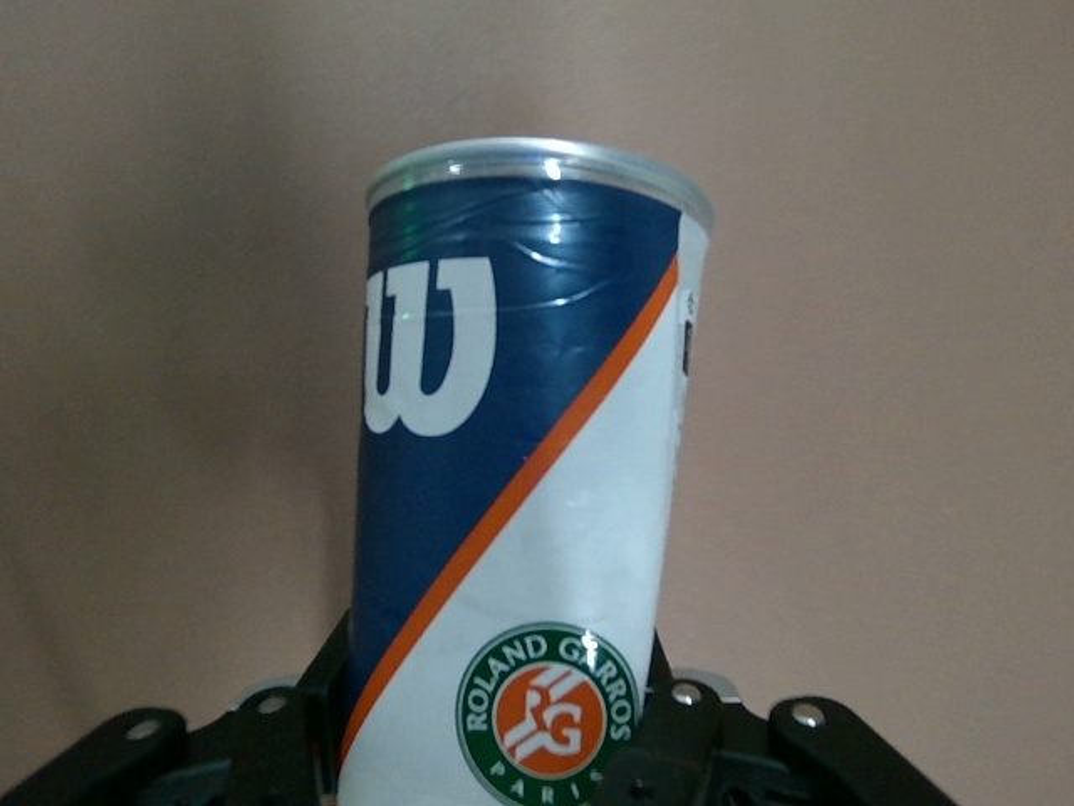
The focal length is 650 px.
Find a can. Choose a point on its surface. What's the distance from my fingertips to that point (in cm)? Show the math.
Where the fingertips would meet: at (498, 642), depth ≈ 16.4 cm
Can: at (534, 277), depth ≈ 10.8 cm
Forward = object depth - fingertip depth = 10.8 - 16.4 = -5.6 cm
Right of the fingertips ≈ 1.0 cm
Down from the fingertips ≈ -8.1 cm
Straight-line distance = √(forward² + right² + down²) = √((-5.6)² + 1.0² + (-8.1)²) = 9.9 cm
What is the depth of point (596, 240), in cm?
11.0
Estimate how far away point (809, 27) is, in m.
0.26
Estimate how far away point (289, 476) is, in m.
0.22
